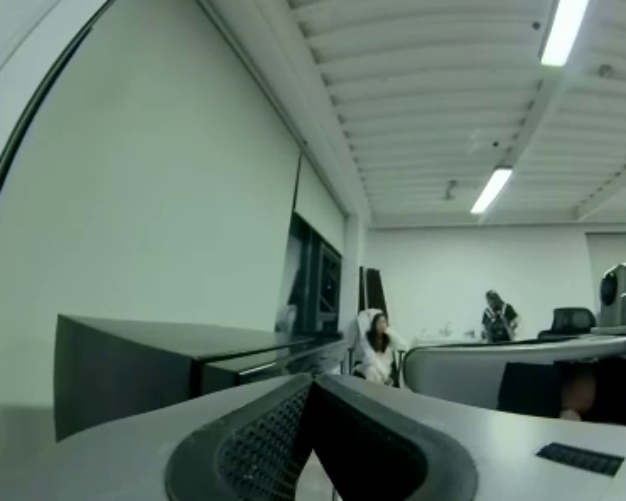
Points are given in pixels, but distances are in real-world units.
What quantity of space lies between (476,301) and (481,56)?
10.863 feet

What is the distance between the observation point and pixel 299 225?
2.430m

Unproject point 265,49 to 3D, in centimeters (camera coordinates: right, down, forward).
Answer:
(-29.0, -127.2, 135.0)

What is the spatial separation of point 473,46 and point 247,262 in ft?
7.350

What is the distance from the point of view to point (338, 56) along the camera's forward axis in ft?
5.507

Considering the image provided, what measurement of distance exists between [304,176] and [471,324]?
10.770 feet

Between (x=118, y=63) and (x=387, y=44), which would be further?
(x=387, y=44)

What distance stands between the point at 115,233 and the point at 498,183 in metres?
3.406

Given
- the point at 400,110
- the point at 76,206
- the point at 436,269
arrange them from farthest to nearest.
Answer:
the point at 436,269
the point at 400,110
the point at 76,206

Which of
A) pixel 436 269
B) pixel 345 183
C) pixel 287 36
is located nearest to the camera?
pixel 287 36

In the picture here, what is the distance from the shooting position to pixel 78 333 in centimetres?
28.0

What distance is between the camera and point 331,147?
2.390 meters

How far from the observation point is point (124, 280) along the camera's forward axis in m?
0.748

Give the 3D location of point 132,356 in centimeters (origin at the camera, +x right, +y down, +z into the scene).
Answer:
(-19.2, 11.4, 22.4)

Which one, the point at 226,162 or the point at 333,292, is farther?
the point at 333,292

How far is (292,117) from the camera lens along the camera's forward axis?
77.06 inches

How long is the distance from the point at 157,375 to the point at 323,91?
2374 millimetres

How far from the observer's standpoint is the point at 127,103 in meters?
0.728

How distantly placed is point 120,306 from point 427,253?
416.3cm

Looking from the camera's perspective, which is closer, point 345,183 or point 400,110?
point 400,110

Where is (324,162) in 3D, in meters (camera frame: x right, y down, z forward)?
(0.126, -0.920, 2.583)

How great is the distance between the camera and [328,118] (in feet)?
7.293

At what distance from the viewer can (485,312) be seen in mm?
3362
